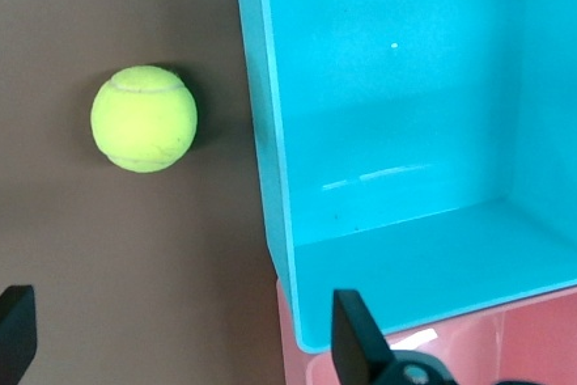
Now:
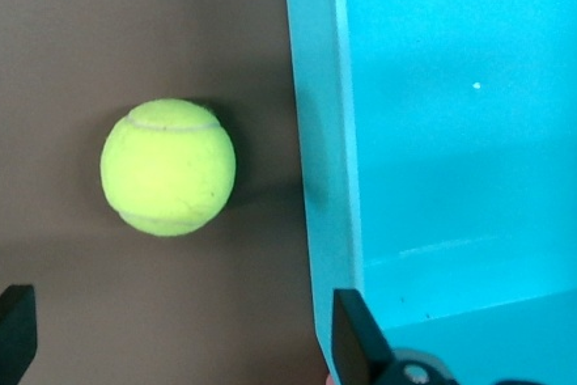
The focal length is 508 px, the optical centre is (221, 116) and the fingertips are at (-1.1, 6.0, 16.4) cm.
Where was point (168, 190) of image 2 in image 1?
[144, 138]
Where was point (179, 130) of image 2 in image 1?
[151, 91]
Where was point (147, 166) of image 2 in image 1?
[128, 120]
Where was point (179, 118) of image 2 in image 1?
[151, 82]
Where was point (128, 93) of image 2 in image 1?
[111, 60]
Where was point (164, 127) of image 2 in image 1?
[139, 90]
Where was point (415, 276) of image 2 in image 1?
[345, 199]
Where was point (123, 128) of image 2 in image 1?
[107, 91]
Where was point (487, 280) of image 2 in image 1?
[404, 201]
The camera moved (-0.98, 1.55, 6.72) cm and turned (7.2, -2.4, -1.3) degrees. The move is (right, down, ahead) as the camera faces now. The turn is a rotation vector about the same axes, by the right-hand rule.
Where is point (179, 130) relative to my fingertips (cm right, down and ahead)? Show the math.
Same point in image 1: (151, 91)
Lens distortion: small
Without the rotation = (151, 91) rotated by (-7.2, 2.4, 1.3) degrees = (172, 154)
Disparity in y = 154 − 130 = 24 px
Pixels from centre = 154 − 116 = 38 px
Depth = (focal length × move down − pixels from centre × move ahead) / disparity = (508 × 1.55 − 38 × 6.72) / 24 = (787.4 − 255.36) / 24 = 532.04 / 24 = 22.2 cm
Right of the camera = (x − centre x) × depth / focal length = (179 − 221) × 22.2 / 508 = -1.8 cm
Down from the camera = (y − centre y) × depth / focal length = (130 − 116) × 22.2 / 508 = 0.6 cm
From the fingertips = (right, down, depth) − fingertips = (-1.8, 0.6, 22.2) − (-1.1, 6.0, 16.4) = (-0.7, -5.4, 5.8) cm
Between the fingers? no
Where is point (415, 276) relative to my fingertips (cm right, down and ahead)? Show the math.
Same point in image 1: (345, 199)
Lens distortion: small
Without the rotation = (345, 199) rotated by (-7.2, 2.4, 1.3) degrees = (369, 271)
Disparity in x = 369 − 415 = -46 px
Pixels from centre = 369 − 221 = 148 px
Depth = (focal length × move right − pixels from centre × move ahead) / disparity = (508 × (-0.98) − 148 × 6.72) / (-46) = (-497.84 − 994.56) / (-46) = -1492.4 / (-46) = 32.4 cm
Right of the camera = (x − centre x) × depth / focal length = (415 − 221) × 32.4 / 508 = 12.4 cm
Down from the camera = (y − centre y) × depth / focal length = (276 − 116) × 32.4 / 508 = 10.2 cm
From the fingertips = (right, down, depth) − fingertips = (12.4, 10.2, 32.4) − (-1.1, 6.0, 16.4) = (13.5, 4.2, 16.0) cm
Between the fingers? no
